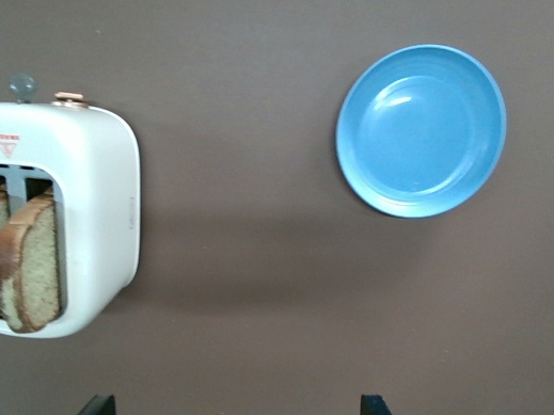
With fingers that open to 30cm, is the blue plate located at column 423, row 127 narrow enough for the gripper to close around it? Yes
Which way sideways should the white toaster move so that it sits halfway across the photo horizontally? right
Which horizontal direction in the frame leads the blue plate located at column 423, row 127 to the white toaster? left
